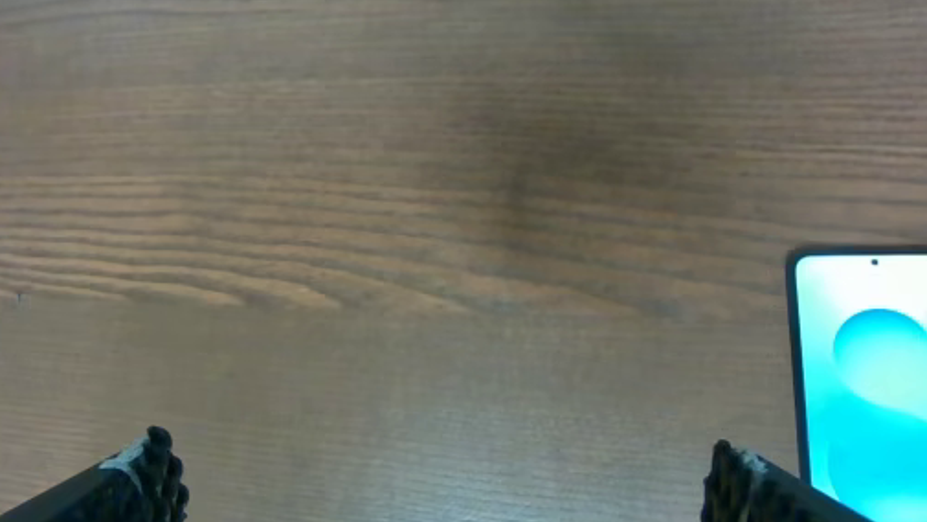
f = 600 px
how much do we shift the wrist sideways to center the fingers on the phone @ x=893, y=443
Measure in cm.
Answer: About 20.3 cm right, I think.
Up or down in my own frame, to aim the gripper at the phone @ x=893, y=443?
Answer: Shift down.
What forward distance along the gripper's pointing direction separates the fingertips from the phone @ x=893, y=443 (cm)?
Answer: 13.6 cm from the fingertips.
